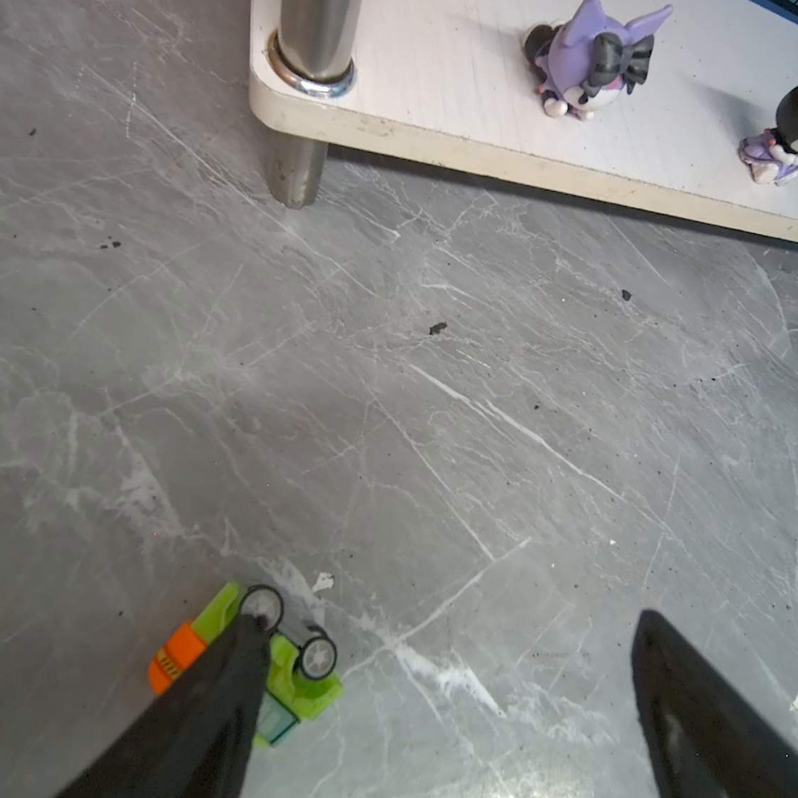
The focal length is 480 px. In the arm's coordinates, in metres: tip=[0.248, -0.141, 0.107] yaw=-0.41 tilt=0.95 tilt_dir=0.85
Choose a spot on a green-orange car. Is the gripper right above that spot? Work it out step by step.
Green-orange car: pixel (292, 669)
Going straight down, the gripper lands at: (338, 622)
Error right in the picture ≈ -0.018 m
Error up in the picture ≈ -0.010 m
Picture right, in the arm's axes = (cos(yaw), sin(yaw)) = (cos(-0.41), sin(-0.41)) = (0.917, -0.399)
Picture up, in the arm's axes = (-sin(yaw), cos(yaw)) = (0.399, 0.917)
Move = error right · picture right + error up · picture up = -0.018 · (0.917, -0.399) + (-0.010) · (0.399, 0.917) = (-0.020, -0.002) m
New position = tip + move = (0.248, -0.141) + (-0.020, -0.002) = (0.228, -0.143) m
Distance to move = √((-0.020)² + (-0.002)²) = 0.02010 m
Lined up (within 0.02 m)? 0.02010 ≥ 0.02, so no
